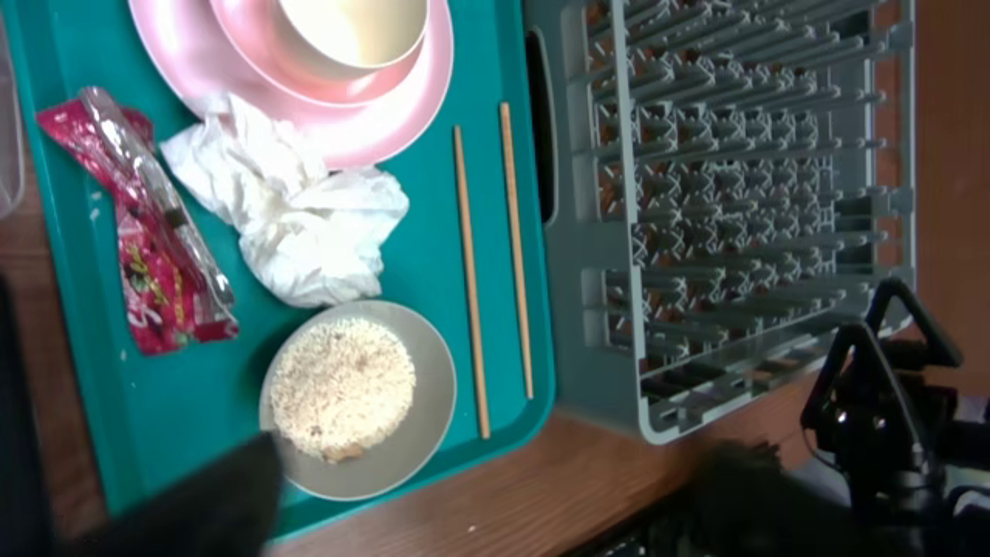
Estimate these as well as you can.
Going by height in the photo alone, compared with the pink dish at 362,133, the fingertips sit lower.
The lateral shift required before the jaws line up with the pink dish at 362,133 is 3 inches left.
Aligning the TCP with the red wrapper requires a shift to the left.
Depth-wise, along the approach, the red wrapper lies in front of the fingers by 6 inches.
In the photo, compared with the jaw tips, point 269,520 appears lower.
